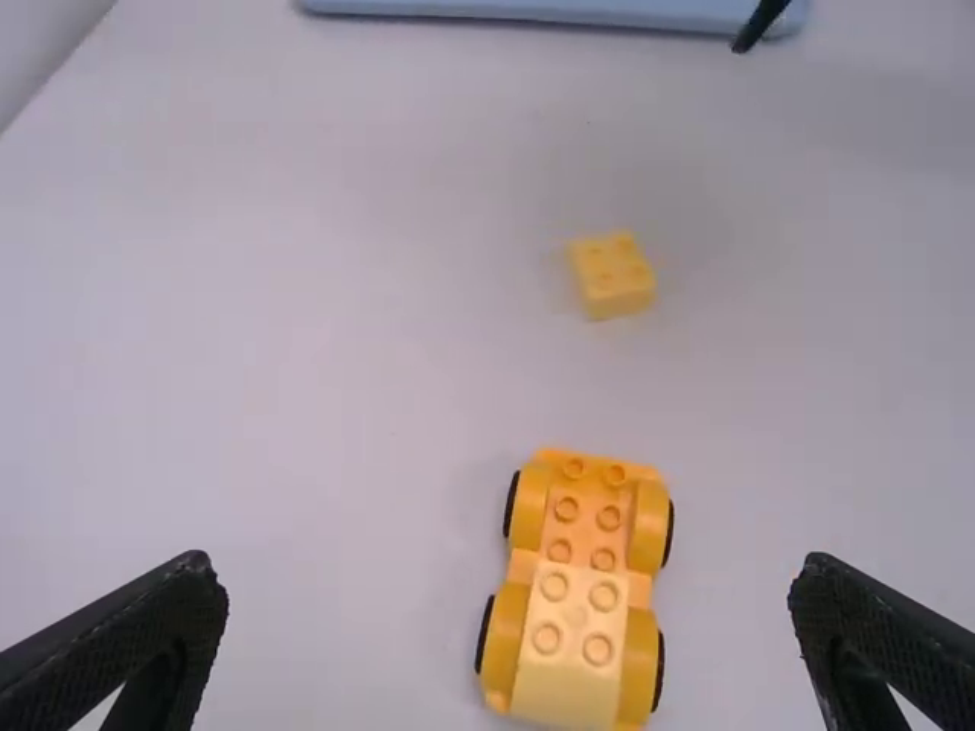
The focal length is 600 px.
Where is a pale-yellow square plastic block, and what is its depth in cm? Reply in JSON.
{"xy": [614, 273], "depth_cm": 28.0}
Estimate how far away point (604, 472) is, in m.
0.23
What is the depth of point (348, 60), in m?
0.41
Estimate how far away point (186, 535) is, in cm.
24.4
